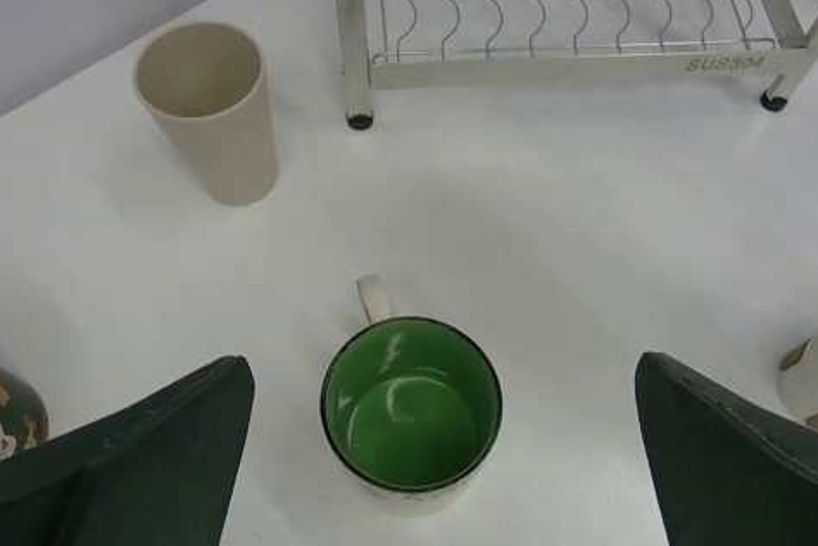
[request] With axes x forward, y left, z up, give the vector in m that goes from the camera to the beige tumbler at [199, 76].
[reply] (0.496, 0.176, 0.153)
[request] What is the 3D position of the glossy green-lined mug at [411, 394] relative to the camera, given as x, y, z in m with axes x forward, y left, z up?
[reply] (0.479, 0.018, -0.078)
